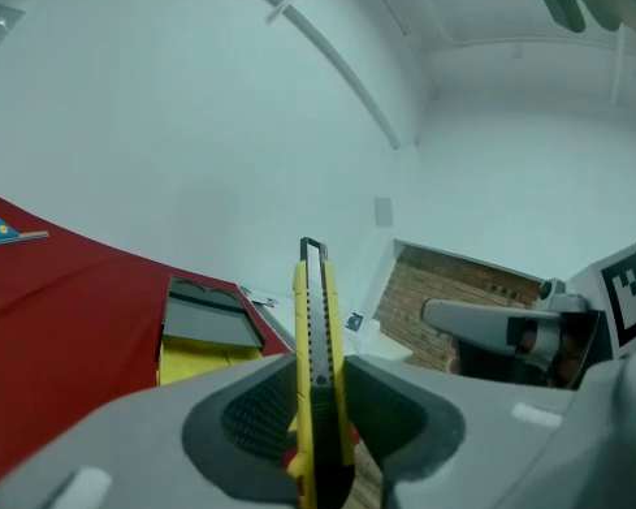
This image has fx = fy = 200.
Between the point at (379, 202) and the box at (191, 358), the one more in the foreground is the box at (191, 358).
From the camera's viewpoint, the closer of the point at (345, 115) and the point at (295, 129) is the point at (295, 129).
Measured from the camera, the point at (429, 287) is 134.2 cm away.
Seen from the camera, the point at (481, 255) lies at a depth of 102.6 cm.
The photo places the point at (379, 339) at a depth of 108.4 cm.
